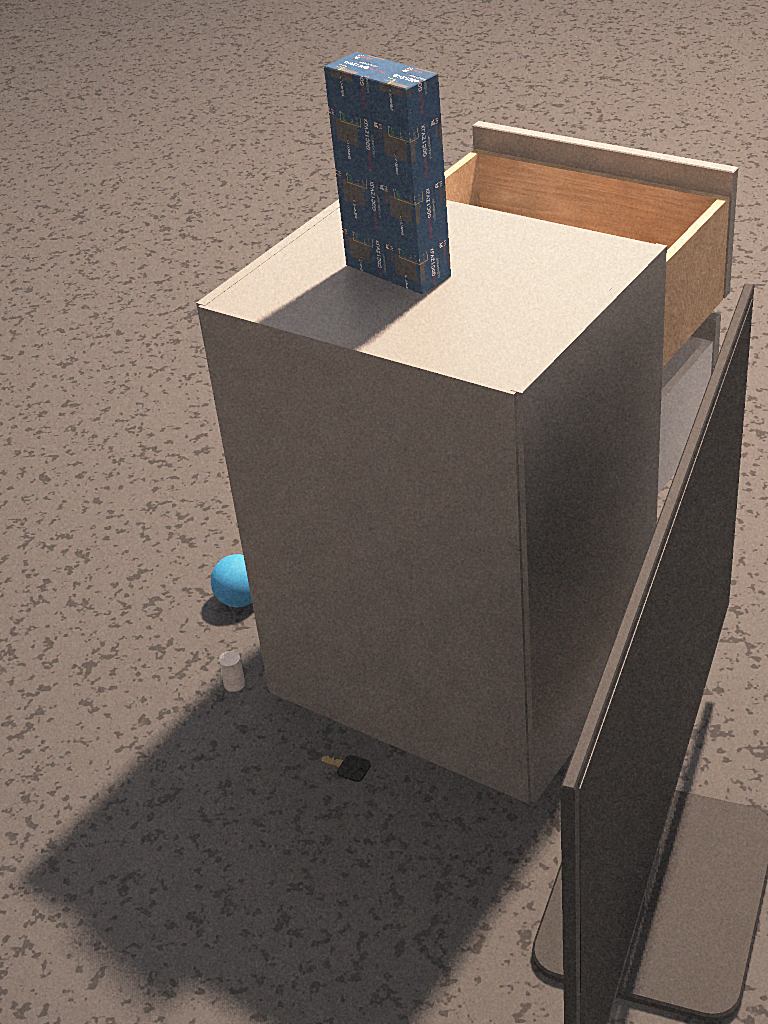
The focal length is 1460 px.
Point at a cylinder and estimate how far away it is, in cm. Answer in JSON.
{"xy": [231, 671], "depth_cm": 146.1}
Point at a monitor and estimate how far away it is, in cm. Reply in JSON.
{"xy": [646, 759], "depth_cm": 101.3}
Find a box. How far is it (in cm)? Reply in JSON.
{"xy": [390, 169], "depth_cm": 113.4}
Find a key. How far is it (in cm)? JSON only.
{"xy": [349, 767], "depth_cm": 138.0}
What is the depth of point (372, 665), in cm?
134.7
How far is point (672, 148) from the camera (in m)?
2.39
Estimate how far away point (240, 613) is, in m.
1.57
